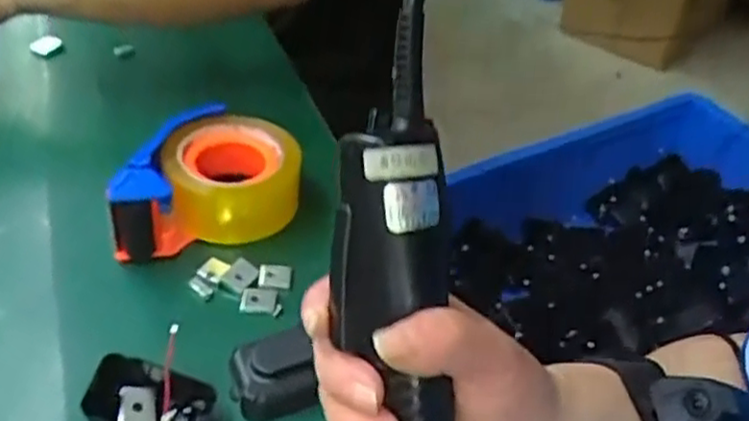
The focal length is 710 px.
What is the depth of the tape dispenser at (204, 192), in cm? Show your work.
Edge pixels: (106, 188), (300, 187)
Actual span ~ 15.1 cm
Span in the image = sqrt((300 - 106)**2 + (188 - 187)**2) = 194 px
Distance = focal length * actual span / span in the image = 710 * 15.1 / 194 = 55.3 cm
